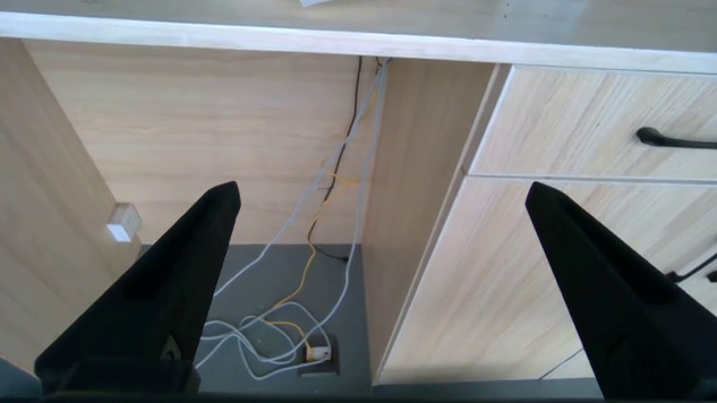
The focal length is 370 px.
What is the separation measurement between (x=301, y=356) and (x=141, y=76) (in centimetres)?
80.1

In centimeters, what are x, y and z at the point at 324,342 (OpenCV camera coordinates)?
(-9.5, 40.2, 108.3)

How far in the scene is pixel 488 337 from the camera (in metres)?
0.74

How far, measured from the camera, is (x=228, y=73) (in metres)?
0.83

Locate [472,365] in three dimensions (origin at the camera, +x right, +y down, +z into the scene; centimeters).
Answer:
(25.9, 36.9, 85.4)

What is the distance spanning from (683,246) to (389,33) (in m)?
0.53

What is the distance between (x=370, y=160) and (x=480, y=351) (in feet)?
1.73

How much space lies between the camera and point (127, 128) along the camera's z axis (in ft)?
3.03

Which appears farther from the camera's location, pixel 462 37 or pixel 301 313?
pixel 301 313

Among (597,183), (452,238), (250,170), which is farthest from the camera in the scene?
(250,170)

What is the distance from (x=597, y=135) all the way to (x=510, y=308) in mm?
374

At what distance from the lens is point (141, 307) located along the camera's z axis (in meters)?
0.08

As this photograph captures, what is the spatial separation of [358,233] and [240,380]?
546mm

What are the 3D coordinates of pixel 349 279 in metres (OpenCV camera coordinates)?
(-0.027, 0.247, 1.212)

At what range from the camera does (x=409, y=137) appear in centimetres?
64.4

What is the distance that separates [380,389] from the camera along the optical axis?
3.113 feet

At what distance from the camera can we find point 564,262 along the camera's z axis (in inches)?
4.32

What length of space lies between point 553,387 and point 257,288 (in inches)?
33.46

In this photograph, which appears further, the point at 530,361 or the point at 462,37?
the point at 530,361

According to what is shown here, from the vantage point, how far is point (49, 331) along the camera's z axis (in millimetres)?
851

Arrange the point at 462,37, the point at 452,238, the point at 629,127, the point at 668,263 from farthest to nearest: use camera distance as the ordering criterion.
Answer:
the point at 668,263, the point at 452,238, the point at 629,127, the point at 462,37

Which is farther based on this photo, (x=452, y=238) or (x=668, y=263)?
(x=668, y=263)

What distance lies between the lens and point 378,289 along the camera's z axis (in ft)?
3.01
